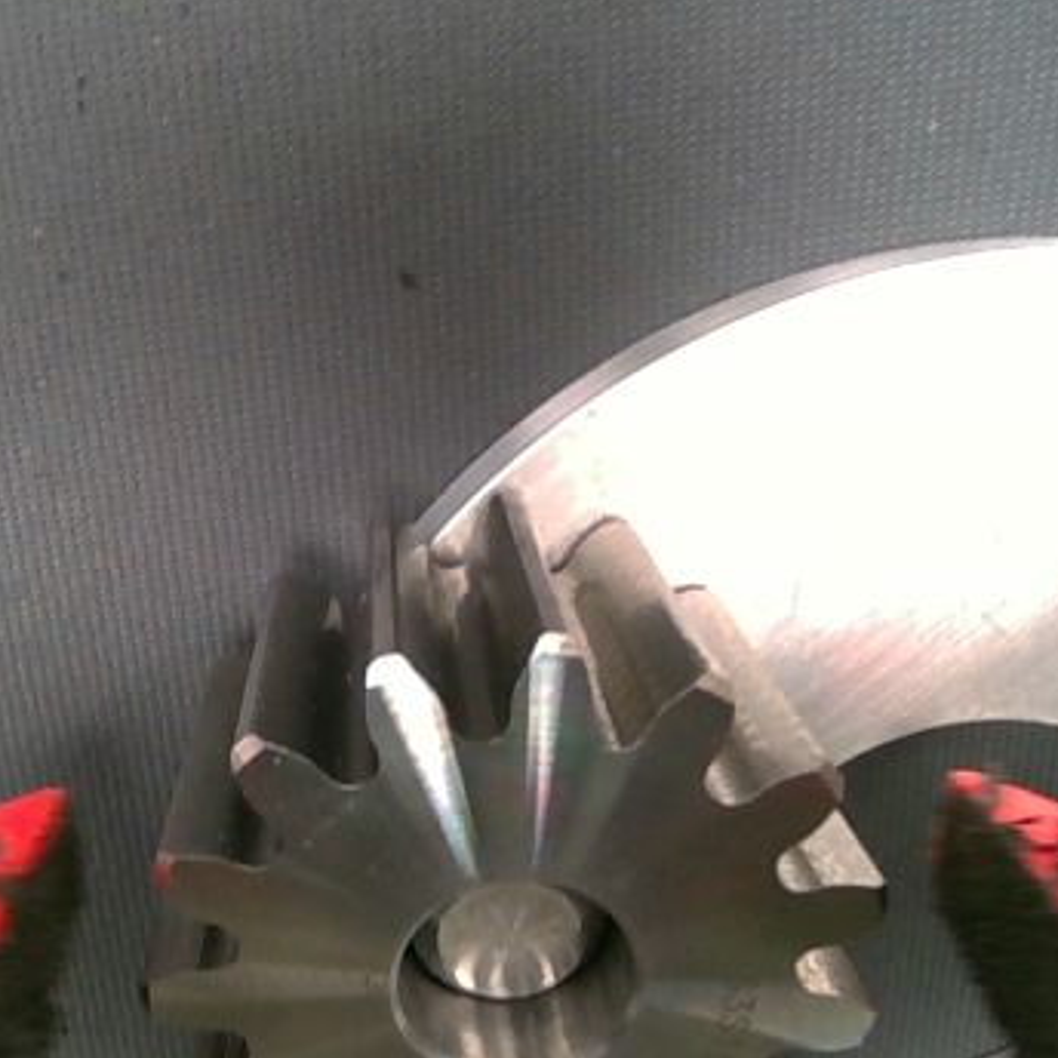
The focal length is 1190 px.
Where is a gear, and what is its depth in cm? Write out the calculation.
Pixel: (530, 918)
Edge pixels: (173, 1022), (822, 759)
Span in pixels = √((822 − 173)² + (1022 − 759)²) = 700 px
Real span ≈ 4.7 cm
Depth = focal length × real span / span in pixels = 1190 × 4.7 / 700 = 8.0 cm
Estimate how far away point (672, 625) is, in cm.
8.2
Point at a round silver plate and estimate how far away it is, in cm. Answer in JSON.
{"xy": [982, 481], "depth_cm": 10.0}
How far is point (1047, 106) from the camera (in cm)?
9.9
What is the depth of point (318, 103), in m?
0.096
